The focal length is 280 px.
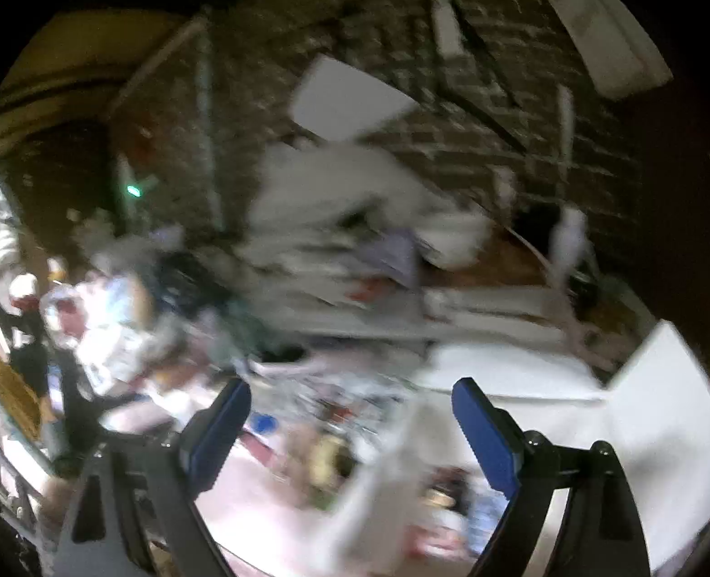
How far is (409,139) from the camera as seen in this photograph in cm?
56.4

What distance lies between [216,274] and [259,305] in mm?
212

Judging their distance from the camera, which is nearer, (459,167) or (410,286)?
(410,286)

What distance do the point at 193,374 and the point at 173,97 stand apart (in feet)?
3.50

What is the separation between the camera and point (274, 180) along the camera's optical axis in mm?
550

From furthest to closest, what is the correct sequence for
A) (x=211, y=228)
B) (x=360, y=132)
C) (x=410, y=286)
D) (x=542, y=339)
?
1. (x=211, y=228)
2. (x=360, y=132)
3. (x=410, y=286)
4. (x=542, y=339)

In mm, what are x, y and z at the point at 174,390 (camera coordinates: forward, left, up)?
(377, 308, -169)

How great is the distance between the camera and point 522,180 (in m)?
0.50

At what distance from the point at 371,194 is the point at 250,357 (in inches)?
14.04

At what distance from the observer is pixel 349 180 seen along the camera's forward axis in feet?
1.59

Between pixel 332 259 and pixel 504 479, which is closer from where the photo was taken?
pixel 504 479

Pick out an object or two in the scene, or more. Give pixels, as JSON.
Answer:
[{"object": "white box", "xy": [579, 427]}]

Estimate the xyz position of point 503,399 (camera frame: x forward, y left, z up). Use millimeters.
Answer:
(169, -108, -79)

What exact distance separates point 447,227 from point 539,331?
17.3cm

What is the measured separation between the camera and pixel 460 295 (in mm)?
323

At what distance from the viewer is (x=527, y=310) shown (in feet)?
0.95

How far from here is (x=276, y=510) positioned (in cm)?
21.3

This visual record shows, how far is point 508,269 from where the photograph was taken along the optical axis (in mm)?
328
